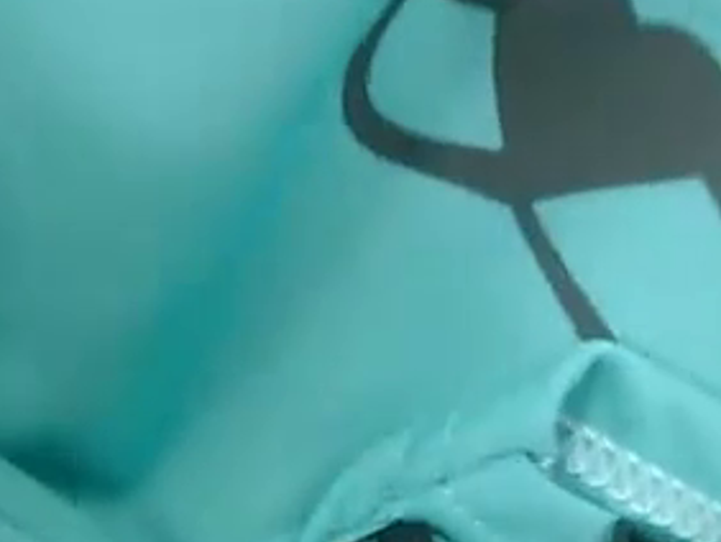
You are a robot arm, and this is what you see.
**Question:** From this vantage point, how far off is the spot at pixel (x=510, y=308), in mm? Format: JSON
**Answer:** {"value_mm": 136}

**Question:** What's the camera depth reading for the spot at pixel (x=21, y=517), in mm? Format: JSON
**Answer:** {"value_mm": 125}

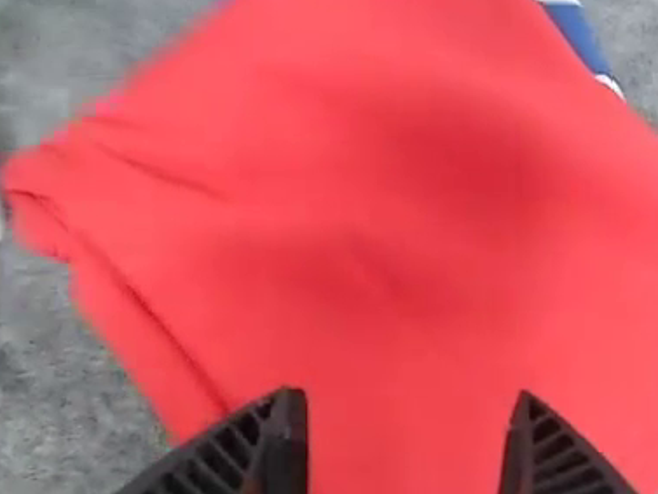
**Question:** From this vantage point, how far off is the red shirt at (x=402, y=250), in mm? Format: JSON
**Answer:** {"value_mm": 188}

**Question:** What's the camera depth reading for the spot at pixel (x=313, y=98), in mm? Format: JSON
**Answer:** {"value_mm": 184}

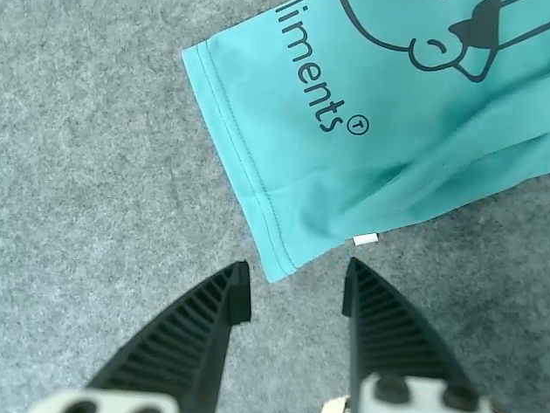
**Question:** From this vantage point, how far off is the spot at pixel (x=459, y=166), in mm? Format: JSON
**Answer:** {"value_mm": 213}

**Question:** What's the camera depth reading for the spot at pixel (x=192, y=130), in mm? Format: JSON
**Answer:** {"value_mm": 227}

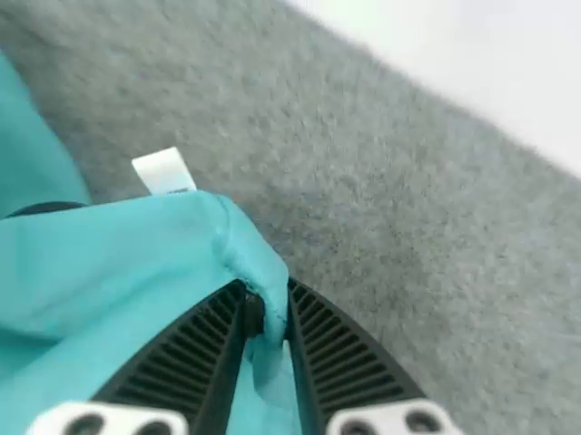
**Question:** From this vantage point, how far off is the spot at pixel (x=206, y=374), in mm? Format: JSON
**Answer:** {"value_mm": 91}

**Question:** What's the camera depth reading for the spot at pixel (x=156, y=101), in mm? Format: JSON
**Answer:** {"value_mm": 231}

